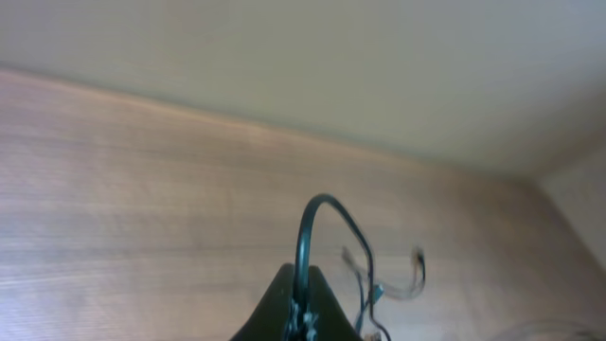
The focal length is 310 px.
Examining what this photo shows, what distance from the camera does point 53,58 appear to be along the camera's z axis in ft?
1.303

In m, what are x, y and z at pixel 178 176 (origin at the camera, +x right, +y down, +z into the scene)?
(-0.166, 0.007, 0.408)

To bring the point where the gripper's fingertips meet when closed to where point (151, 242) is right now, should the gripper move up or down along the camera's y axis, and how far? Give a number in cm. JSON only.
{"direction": "down", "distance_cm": 4.5}

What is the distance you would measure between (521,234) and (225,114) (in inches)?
27.99

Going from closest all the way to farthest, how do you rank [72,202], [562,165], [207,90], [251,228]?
[72,202], [251,228], [207,90], [562,165]

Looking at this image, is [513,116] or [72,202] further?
[513,116]

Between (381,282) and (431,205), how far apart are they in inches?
9.74

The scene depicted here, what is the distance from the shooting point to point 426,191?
645mm

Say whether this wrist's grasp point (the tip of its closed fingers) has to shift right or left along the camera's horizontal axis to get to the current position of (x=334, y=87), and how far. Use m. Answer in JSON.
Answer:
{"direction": "right", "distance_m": 0.054}

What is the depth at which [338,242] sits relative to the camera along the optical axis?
45.9 centimetres

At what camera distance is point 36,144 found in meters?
0.351

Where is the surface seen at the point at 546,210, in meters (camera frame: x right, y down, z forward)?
(0.684, 0.110, 0.854)

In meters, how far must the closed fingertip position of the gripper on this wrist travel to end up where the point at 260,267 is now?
0.303

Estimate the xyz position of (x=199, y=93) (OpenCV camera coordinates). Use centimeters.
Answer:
(-16.4, -12.3, 48.1)

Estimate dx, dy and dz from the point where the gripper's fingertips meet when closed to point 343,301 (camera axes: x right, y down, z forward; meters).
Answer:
(0.053, 0.137, 0.306)

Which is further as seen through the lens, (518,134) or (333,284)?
(518,134)

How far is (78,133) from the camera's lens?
15.05 inches

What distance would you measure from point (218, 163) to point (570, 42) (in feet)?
2.051

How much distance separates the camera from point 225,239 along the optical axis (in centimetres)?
38.4

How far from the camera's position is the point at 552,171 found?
2.942 feet

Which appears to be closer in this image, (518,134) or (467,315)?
(467,315)

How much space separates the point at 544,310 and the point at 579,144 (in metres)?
0.484

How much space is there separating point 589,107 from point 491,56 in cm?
36.2

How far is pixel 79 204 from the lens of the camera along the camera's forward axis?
332mm

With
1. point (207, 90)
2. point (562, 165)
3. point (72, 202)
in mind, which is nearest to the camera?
point (72, 202)

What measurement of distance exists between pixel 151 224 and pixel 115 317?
0.332 feet

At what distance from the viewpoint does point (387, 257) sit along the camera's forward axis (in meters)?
0.483
